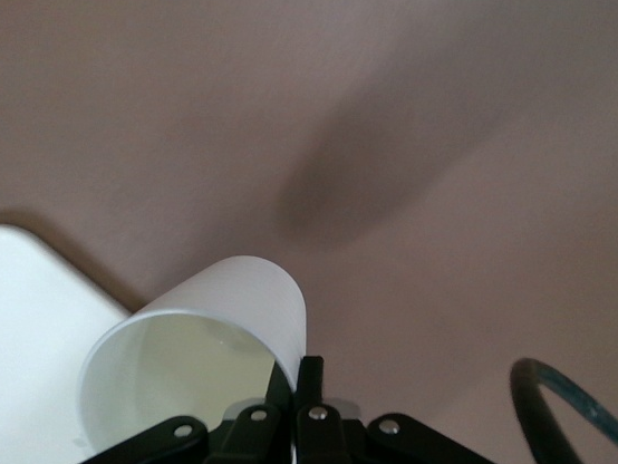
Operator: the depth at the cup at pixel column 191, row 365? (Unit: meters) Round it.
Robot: 0.20 meters
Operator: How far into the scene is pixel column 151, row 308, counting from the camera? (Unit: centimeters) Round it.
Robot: 14 centimeters
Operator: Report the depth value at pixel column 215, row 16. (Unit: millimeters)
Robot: 240 millimeters
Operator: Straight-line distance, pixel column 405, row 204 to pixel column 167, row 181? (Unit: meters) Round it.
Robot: 0.15 meters
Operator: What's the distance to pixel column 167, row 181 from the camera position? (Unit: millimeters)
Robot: 272 millimeters
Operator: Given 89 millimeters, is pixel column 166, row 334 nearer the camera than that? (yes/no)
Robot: No
